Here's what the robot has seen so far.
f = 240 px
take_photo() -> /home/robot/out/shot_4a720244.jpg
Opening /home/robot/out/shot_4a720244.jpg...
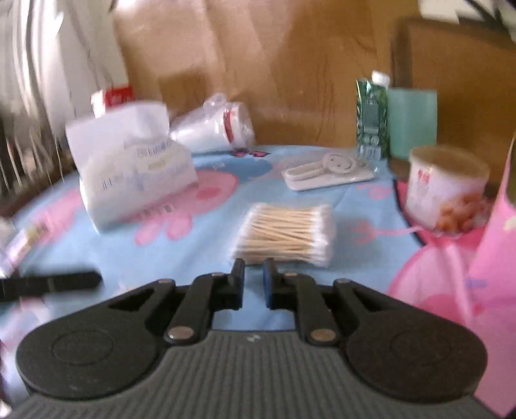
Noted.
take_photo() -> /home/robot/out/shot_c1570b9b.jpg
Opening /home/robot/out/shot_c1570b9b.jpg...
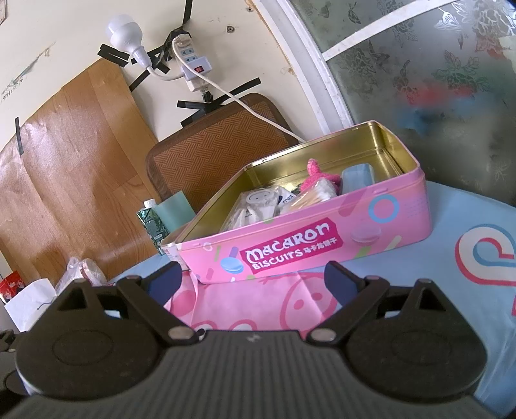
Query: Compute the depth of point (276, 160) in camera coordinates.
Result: 50.9 cm
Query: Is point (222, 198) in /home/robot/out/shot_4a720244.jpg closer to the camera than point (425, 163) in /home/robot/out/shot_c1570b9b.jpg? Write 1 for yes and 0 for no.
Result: 1
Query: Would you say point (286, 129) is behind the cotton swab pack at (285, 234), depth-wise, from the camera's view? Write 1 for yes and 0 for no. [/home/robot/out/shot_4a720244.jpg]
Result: 1
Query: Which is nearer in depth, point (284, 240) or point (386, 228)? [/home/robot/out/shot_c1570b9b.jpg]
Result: Point (386, 228)
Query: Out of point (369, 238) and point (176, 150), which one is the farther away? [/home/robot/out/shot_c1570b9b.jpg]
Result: Point (176, 150)
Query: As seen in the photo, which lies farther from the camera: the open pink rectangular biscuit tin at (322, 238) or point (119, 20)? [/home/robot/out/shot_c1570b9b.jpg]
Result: Point (119, 20)
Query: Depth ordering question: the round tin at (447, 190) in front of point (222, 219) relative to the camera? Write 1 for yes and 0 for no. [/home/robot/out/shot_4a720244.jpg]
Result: 1
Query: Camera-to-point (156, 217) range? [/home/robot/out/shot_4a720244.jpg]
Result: 26.6 cm
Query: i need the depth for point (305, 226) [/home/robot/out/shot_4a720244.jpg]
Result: 16.1 cm
